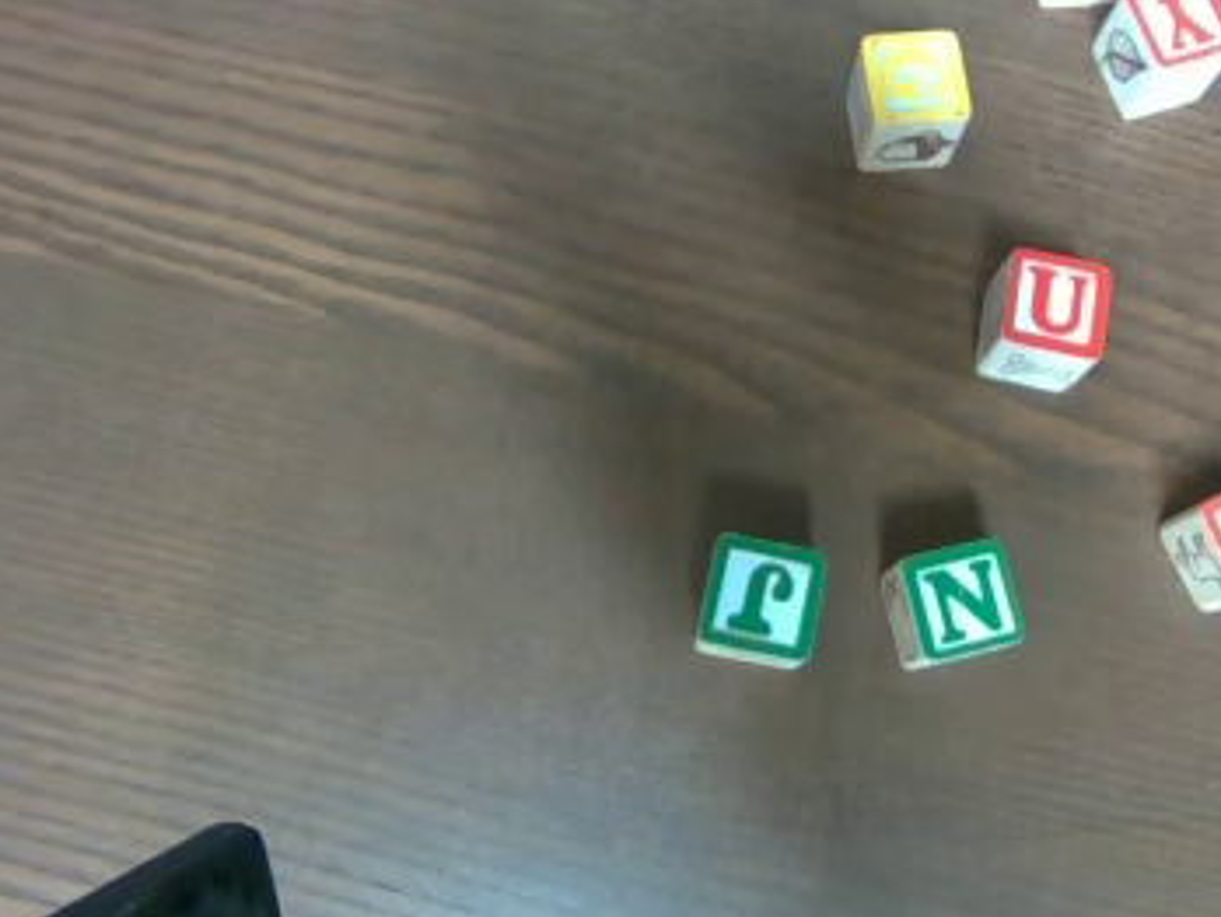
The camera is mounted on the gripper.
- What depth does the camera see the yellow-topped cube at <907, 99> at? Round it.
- 34 centimetres
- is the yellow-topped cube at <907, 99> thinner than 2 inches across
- yes
